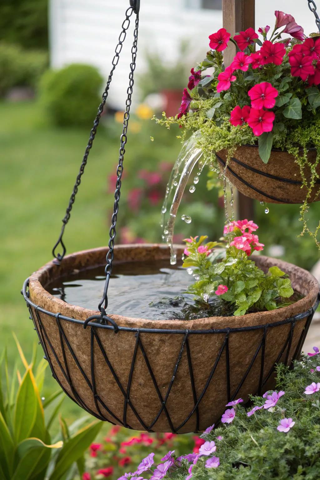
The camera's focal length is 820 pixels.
Could you estimate how far the green leaf at (x=265, y=146) is from the camera, in meters? No need to be exact.
1.14m from the camera.
What depth does the camera see the small green plant in water at (x=235, y=273) at, in meters? No need to be exact.
1.23m from the camera.
The black metal chain at (x=119, y=172) — depth, in meters? No need to be exact.
The camera is 1.17m from the black metal chain at (x=119, y=172).
Compute the depth of the spot at (x=223, y=111) in camera coordinates. In meters, please. No need to be exact.
Depth: 1.20m.
How far back from the lens is the spot at (x=211, y=327), in meters? No need to be exact.
The spot at (x=211, y=327) sits about 1.10m away.
If you stretched a string from the small green plant in water at (x=235, y=273) straight to the green leaf at (x=265, y=146), how long would it be, in meters? No need to be exact.
I get 0.21m.
Check whether the distance from the camera to the spot at (x=259, y=350) is below 3m.
yes
